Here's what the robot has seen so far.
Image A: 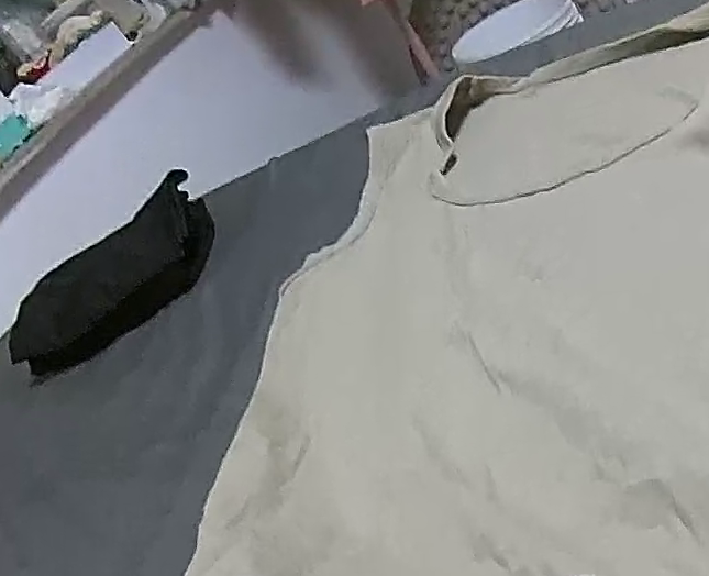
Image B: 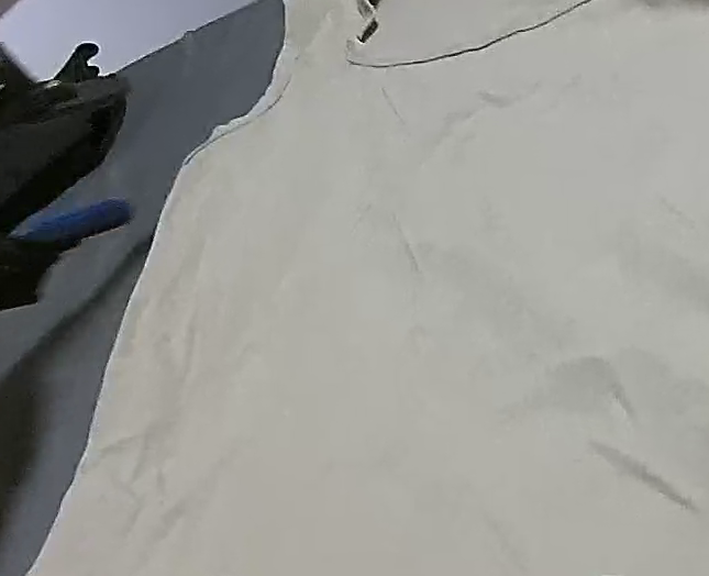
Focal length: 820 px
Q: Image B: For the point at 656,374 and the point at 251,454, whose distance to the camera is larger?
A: The point at 251,454
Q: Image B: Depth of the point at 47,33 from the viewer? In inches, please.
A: Approx. 43.5 in
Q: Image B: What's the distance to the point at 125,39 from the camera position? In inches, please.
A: Approx. 49.2 in
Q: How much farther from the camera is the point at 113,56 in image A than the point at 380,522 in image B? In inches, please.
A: 40.5 in
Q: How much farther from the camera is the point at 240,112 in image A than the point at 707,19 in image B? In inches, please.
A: 44.9 in
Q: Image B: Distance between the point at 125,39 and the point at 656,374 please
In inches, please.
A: Approx. 47.9 in
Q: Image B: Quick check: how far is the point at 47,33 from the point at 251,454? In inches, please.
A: Approx. 40.9 in
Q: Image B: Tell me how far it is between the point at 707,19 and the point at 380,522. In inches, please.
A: Approx. 9.6 in
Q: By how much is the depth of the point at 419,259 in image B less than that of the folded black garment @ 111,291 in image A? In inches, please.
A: 14.2 in
